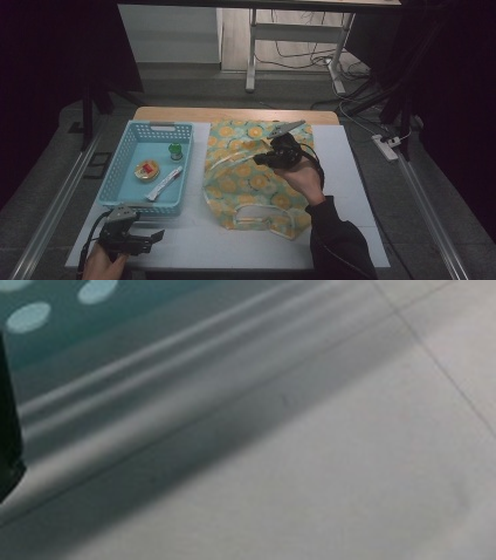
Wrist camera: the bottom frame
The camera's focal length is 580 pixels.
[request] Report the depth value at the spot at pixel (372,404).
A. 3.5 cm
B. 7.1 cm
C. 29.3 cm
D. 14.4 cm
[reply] D.
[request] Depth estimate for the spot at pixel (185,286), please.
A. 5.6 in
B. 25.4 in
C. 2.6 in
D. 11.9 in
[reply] A.
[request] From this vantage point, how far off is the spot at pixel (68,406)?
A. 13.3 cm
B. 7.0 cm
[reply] A.
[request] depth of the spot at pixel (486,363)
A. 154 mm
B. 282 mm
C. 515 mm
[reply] A.
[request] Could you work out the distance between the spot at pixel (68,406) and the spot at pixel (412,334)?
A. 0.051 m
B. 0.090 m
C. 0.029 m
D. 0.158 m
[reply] B.
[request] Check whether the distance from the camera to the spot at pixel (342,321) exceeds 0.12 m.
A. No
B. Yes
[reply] B.
